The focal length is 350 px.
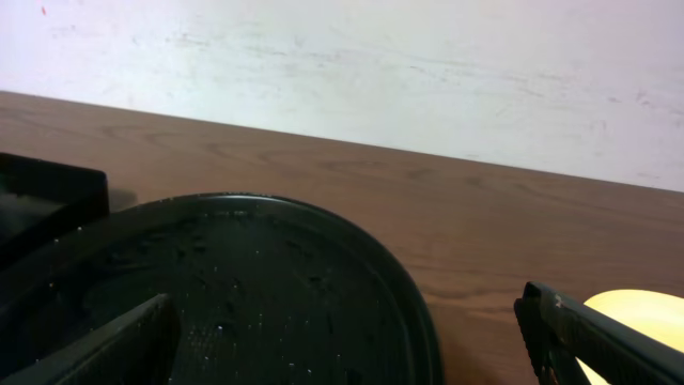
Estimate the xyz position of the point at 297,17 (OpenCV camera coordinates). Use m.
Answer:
(-0.066, -0.276, 0.550)

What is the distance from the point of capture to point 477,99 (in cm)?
55.6

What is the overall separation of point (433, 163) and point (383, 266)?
11.68 inches

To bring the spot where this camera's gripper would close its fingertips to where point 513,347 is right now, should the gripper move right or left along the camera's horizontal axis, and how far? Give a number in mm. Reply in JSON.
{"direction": "right", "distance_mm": 144}

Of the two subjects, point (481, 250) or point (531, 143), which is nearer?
point (481, 250)

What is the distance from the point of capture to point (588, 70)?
1.659 ft

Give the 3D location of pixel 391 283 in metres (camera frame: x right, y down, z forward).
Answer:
(0.049, 0.086, 0.321)

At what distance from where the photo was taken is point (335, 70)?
577 millimetres

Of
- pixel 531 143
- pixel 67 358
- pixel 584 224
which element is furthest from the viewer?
pixel 531 143

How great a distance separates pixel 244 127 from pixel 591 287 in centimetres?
56.8

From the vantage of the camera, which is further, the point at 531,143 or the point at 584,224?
the point at 531,143

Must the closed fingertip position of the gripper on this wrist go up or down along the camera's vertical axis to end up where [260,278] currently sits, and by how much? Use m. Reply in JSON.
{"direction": "down", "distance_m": 0.047}

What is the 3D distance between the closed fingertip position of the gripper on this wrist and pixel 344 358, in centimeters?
19.0

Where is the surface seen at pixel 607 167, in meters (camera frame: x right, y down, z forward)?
(0.443, -0.039, 0.566)

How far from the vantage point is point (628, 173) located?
564mm

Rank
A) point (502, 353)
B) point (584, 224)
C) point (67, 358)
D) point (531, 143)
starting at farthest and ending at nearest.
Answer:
point (531, 143) > point (584, 224) > point (502, 353) > point (67, 358)

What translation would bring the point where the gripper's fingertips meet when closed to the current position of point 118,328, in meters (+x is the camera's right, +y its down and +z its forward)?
(-0.047, -0.005, -0.021)

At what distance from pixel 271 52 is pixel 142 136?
0.851 feet

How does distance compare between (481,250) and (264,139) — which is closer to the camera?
(481,250)

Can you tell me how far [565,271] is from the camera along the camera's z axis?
0.372 m

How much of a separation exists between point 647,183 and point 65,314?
791mm

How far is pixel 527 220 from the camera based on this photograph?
1.482 feet

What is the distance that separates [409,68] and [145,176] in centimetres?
42.4

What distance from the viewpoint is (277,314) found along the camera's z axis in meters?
0.290

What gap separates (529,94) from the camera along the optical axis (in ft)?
1.760

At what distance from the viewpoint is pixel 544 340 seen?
0.076 meters

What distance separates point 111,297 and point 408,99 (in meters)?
0.485
